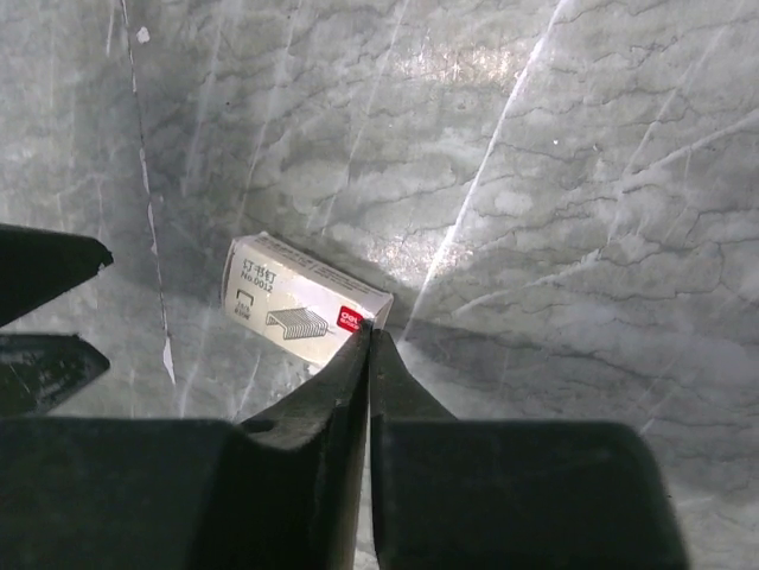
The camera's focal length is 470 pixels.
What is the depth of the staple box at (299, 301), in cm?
16.2
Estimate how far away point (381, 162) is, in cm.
14.6
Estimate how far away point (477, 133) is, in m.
0.13
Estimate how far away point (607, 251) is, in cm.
12.4
